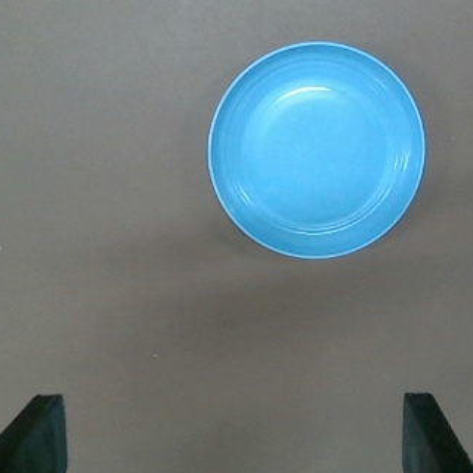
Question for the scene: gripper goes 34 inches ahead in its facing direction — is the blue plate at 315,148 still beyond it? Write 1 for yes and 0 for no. 0
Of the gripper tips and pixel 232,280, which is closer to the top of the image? Pixel 232,280 is nearer the top of the image than the gripper tips.
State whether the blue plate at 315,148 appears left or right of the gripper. Right.
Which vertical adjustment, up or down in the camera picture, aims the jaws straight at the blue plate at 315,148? In the picture, up.
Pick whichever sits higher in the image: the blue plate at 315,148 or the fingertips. In the image, the blue plate at 315,148 appears higher than the fingertips.
